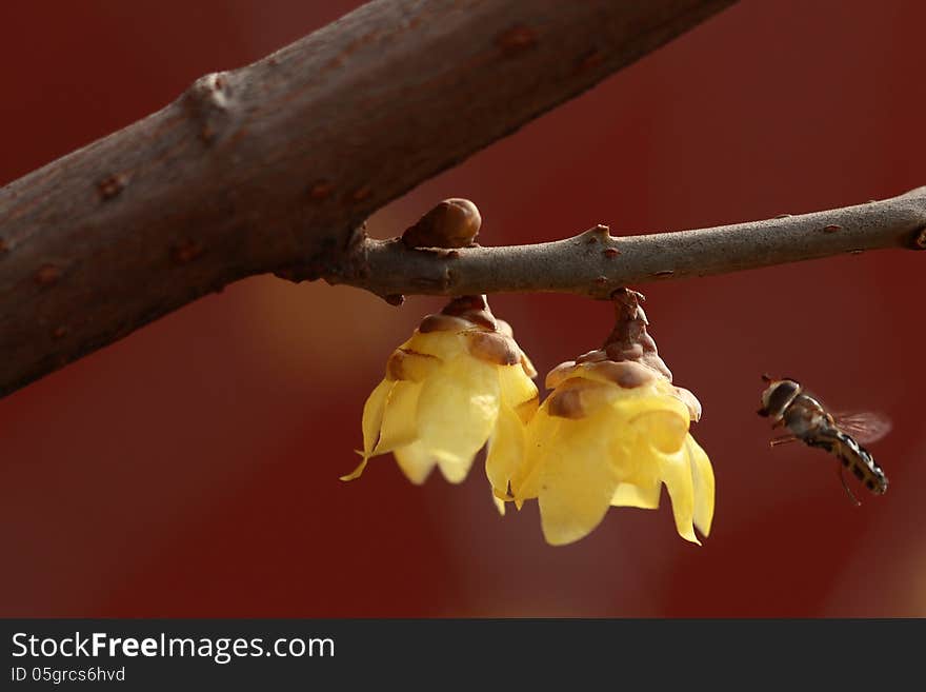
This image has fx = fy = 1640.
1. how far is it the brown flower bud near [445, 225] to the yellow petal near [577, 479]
approximately 0.02 m
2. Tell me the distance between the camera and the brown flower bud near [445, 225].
approximately 0.11 m
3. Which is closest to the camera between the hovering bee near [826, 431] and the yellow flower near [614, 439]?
the yellow flower
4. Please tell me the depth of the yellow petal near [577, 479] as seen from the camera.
approximately 0.11 m
